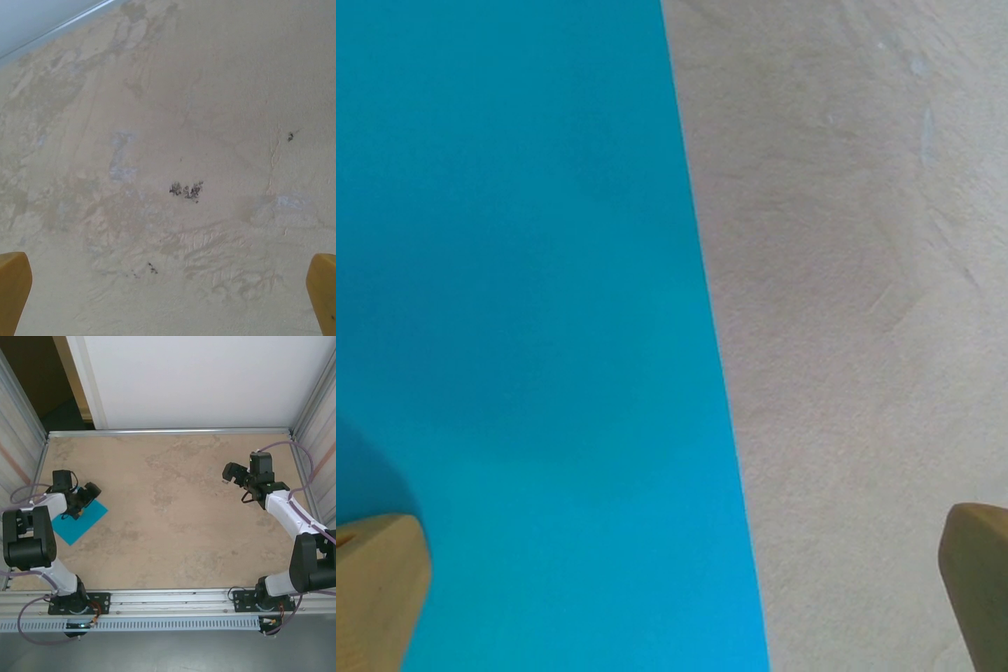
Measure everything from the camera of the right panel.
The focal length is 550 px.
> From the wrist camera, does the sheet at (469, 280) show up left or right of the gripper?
The sheet at (469, 280)? left.
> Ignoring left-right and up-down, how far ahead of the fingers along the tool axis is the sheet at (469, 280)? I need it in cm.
1.8 centimetres from the fingertips.
